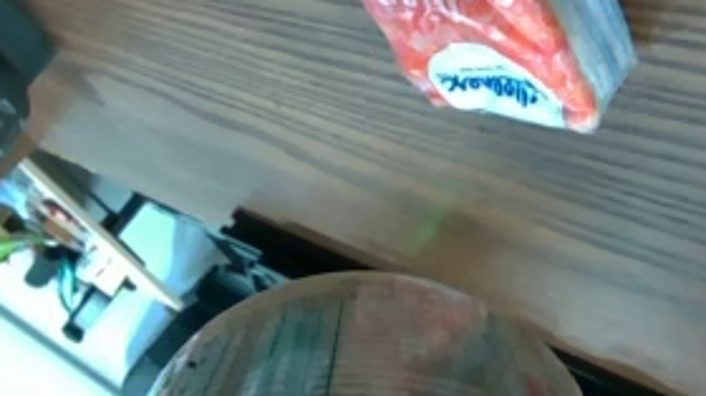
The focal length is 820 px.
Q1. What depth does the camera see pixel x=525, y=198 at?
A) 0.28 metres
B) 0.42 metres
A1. A

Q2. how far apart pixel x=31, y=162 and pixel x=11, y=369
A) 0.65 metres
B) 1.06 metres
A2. B

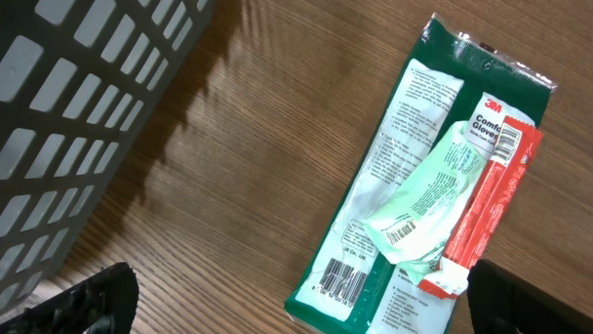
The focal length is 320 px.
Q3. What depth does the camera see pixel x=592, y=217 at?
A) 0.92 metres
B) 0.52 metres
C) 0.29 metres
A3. C

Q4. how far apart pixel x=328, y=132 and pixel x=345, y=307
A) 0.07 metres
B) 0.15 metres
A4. B

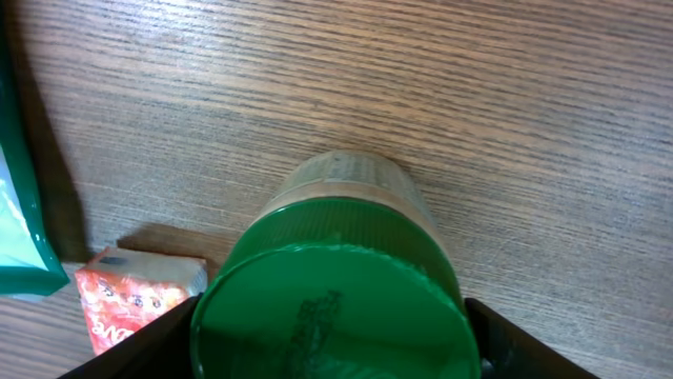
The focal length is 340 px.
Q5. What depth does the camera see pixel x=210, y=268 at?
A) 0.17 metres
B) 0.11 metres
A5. A

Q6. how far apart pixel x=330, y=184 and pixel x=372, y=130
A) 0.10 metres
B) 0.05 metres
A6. B

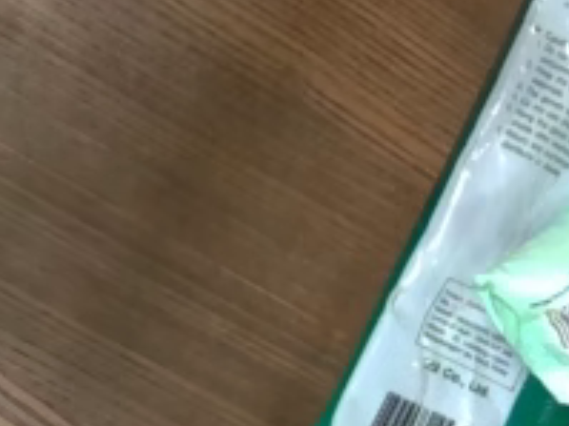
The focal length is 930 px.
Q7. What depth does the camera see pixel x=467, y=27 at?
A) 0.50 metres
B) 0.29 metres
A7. B

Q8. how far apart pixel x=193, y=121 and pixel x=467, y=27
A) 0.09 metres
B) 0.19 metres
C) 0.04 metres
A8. A

